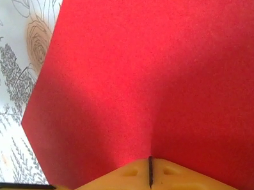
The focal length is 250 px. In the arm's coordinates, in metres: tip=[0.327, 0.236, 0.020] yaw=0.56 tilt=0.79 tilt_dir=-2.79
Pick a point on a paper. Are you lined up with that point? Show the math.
Paper: pixel (210, 38)
Going straight down, the gripper lands at: (163, 162)
Offset right in the image ≈ 0.018 m
Offset up in the image ≈ 0.051 m
Image right, in the arm's axes = (cos(yaw), sin(yaw)) = (cos(0.56), sin(0.56)) = (0.847, 0.531)
Image up, in the arm's axes = (-sin(yaw), cos(yaw)) = (-0.531, 0.847)
Move = offset right × image right + offset up × image up = 0.018 × (0.847, 0.531) + 0.051 × (-0.531, 0.847) = (-0.012, 0.053) m
New position = tip + move = (0.327, 0.236) + (-0.012, 0.053) = (0.315, 0.289) m
Length of the move = √((-0.012)² + 0.053²) = 0.054 m
Lined up (within 0.02 m)? 0.054 ≥ 0.02, so no
